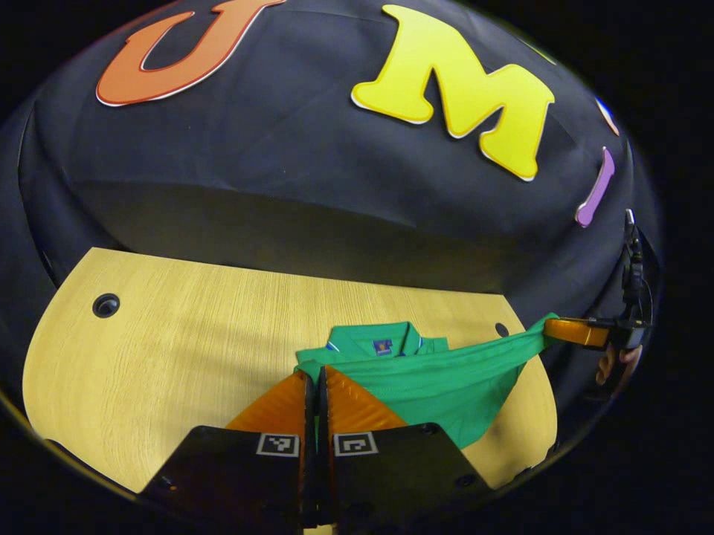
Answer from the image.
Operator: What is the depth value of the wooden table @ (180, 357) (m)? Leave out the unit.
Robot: 0.227
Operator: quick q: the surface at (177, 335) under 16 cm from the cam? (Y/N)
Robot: N
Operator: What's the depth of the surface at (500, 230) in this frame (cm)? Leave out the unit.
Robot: 41.4
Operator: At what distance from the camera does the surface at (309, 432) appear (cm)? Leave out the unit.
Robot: 7.5
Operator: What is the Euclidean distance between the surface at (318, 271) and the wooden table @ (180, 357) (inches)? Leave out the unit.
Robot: 11.3
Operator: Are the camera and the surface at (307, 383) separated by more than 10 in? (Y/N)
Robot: N
